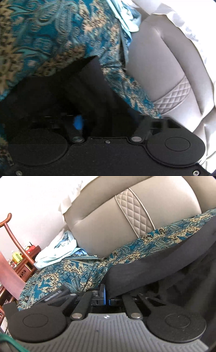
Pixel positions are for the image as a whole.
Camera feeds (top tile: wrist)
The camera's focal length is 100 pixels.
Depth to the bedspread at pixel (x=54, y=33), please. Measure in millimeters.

120 millimeters

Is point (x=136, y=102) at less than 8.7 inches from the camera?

no

